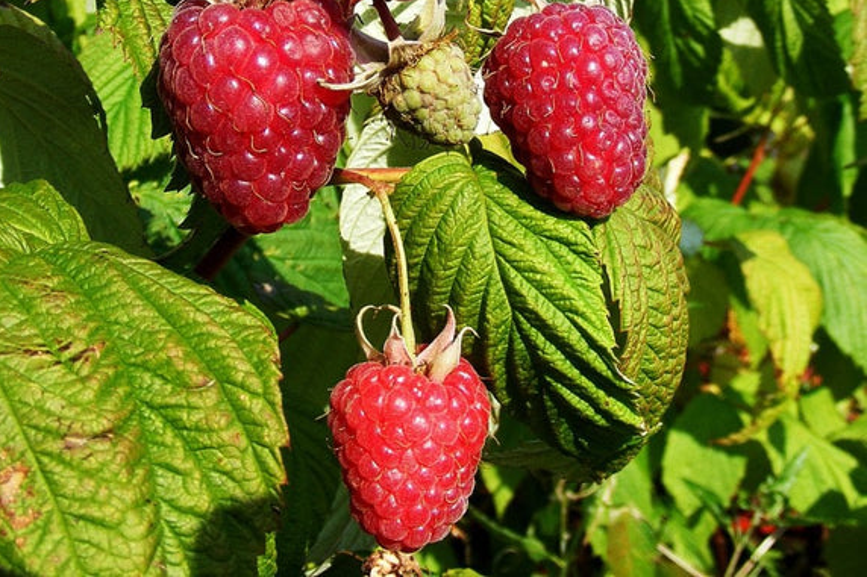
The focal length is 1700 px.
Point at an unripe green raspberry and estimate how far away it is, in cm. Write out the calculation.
Location: (431, 93)
Edge pixels: (394, 47), (469, 140)
Size in pixels = √((469 - 394)² + (140 - 47)²) = 119 px
Real size ≈ 1.3 cm
Distance = focal length × real size / size in pixels = 1700 × 1.3 / 119 = 18.6 cm
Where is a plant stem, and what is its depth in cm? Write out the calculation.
Location: (399, 268)
Edge pixels: (384, 187), (414, 353)
Size in pixels = √((414 - 384)² + (353 - 187)²) = 169 px
Real size ≈ 1.9 cm
Distance = focal length × real size / size in pixels = 1700 × 1.9 / 169 = 19.1 cm
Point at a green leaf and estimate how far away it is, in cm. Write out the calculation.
Location: (520, 305)
Edge pixels: (429, 159), (620, 462)
Size in pixels = √((620 - 429)² + (462 - 159)²) = 358 px
Real size ≈ 4.0 cm
Distance = focal length × real size / size in pixels = 1700 × 4.0 / 358 = 19.0 cm
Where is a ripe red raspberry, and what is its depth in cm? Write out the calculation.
Location: (258, 100)
Edge pixels: (255, 230), (258, 6)
Size in pixels = √((258 - 255)² + (230 - 6)²) = 224 px
Real size ≈ 2.4 cm
Distance = focal length × real size / size in pixels = 1700 × 2.4 / 224 = 18.2 cm
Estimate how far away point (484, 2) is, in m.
0.211
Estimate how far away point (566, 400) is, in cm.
19.1
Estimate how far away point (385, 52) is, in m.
0.191
